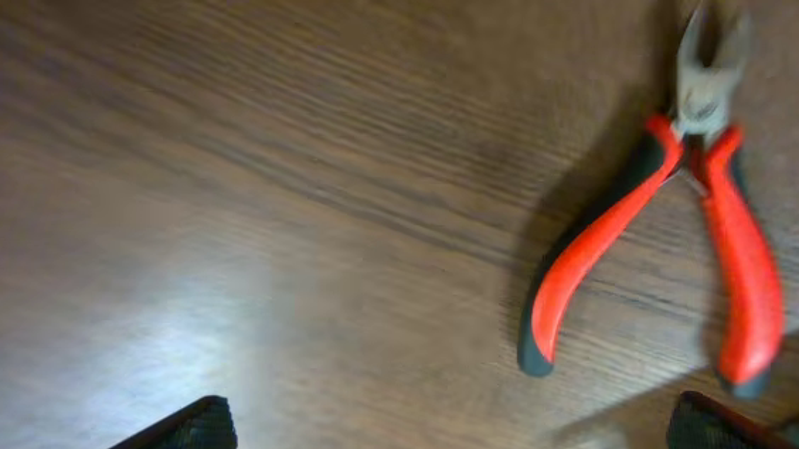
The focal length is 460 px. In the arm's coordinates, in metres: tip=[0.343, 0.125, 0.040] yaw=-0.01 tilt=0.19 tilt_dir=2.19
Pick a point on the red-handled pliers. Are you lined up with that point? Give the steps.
Red-handled pliers: pixel (741, 255)
Where the gripper would land: (472, 307)
Error right in the image ~ 0.075 m
Error up in the image ~ 0.024 m
Image right, in the arm's axes = (cos(yaw), sin(yaw)) = (cos(-0.01), sin(-0.01)) = (1.000, -0.010)
Image up, in the arm's axes = (-sin(yaw), cos(yaw)) = (0.010, 1.000)
Move = error right * image right + error up * image up = 0.075 * (1.000, -0.010) + 0.024 * (0.010, 1.000) = (0.075, 0.023) m
Goal = tip + move = (0.343, 0.125) + (0.075, 0.023) = (0.418, 0.148) m
Distance to move = sqrt(0.075**2 + 0.023**2) = 0.078 m
Lined up (within 0.02 m)? 0.078 >= 0.02, so no
